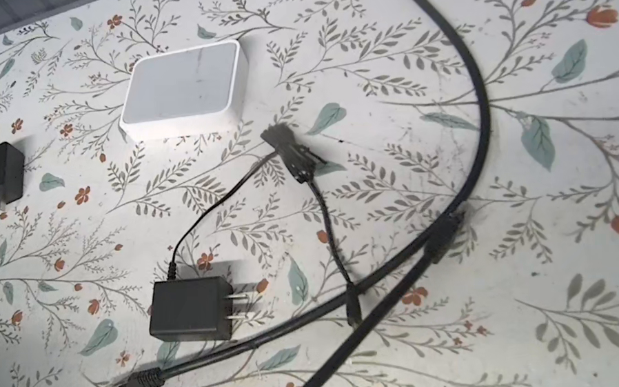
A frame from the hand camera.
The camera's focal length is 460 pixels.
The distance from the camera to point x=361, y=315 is 28.5 centimetres.
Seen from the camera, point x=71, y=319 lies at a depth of 33.0 centimetres.
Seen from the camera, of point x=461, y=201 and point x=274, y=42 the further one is point x=274, y=42.
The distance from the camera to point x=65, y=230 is 36.8 centimetres.
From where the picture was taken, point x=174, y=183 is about 36.1 centimetres away.
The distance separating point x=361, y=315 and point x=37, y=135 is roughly 35.6 centimetres.
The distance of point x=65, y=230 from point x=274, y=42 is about 23.4 centimetres.
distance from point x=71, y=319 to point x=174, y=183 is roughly 12.9 centimetres
